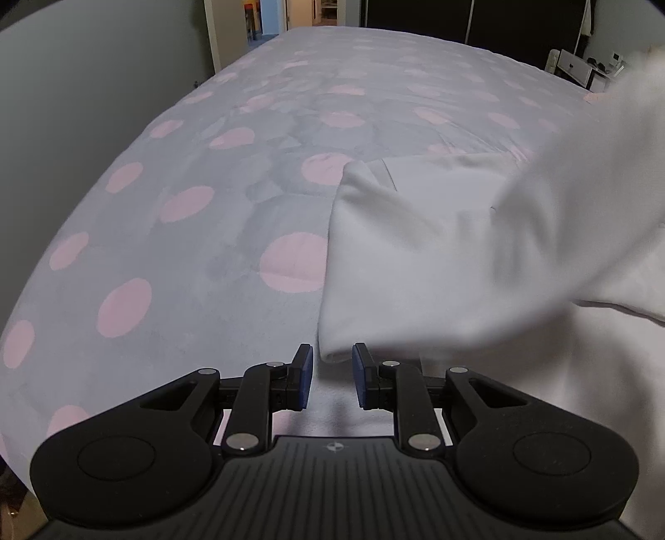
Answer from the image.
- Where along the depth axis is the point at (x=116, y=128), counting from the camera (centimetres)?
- 103.3 centimetres
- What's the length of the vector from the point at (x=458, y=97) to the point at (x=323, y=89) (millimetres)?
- 290 millimetres
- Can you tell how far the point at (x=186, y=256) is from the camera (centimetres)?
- 28.7 centimetres
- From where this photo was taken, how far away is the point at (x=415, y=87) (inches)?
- 22.0 inches
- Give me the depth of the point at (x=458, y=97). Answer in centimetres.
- 54.7 centimetres
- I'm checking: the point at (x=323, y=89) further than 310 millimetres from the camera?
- yep
